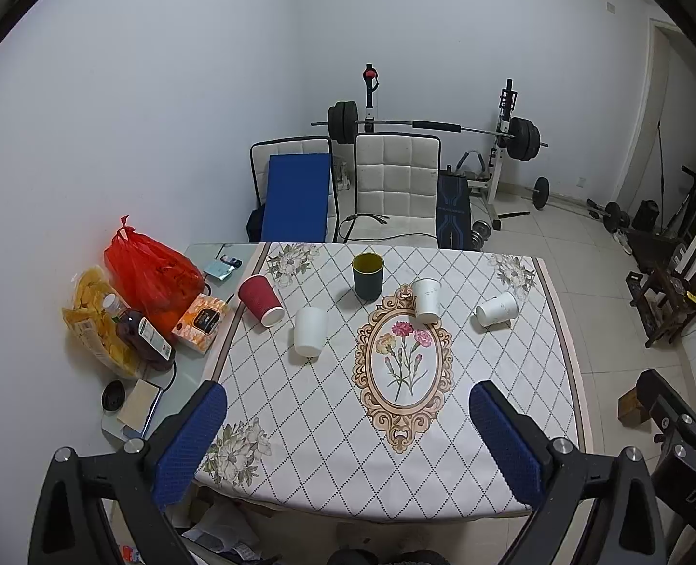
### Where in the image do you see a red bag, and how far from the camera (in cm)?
(x=150, y=269), 62.6 centimeters

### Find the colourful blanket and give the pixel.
No colourful blanket in this image

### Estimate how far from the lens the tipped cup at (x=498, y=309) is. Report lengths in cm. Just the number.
62.4

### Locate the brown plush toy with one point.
No brown plush toy visible

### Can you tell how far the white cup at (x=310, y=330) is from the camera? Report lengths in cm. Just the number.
62.2

